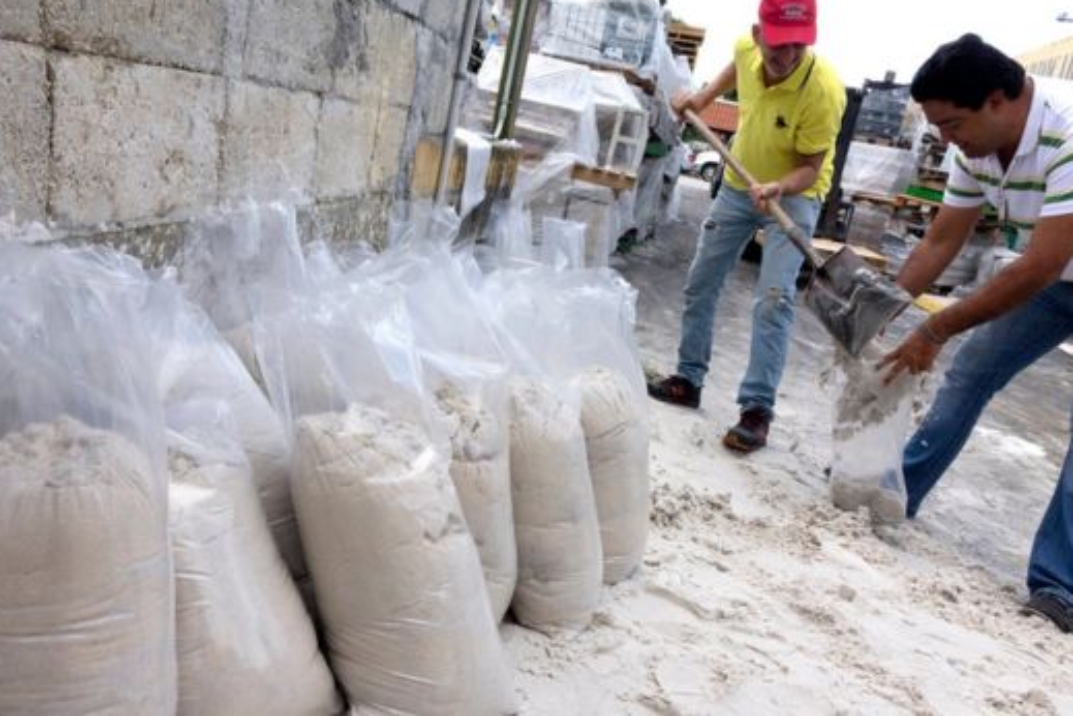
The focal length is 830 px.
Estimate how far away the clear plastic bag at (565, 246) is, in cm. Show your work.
Opposite edges: (561, 218), (561, 269)
Real size ≈ 15.9 cm
Size in pixels = 269 − 218 = 51 px
Distance = focal length × real size ÷ size in pixels = 830 × 15.9 ÷ 51 = 258.8 cm
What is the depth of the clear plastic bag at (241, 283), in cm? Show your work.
Opposite edges: (262, 201), (263, 388)
Real size ≈ 38.4 cm
Size in pixels = √((263 − 262)² + (388 − 201)²) = 187 px
Distance = focal length × real size ÷ size in pixels = 830 × 38.4 ÷ 187 = 170.4 cm
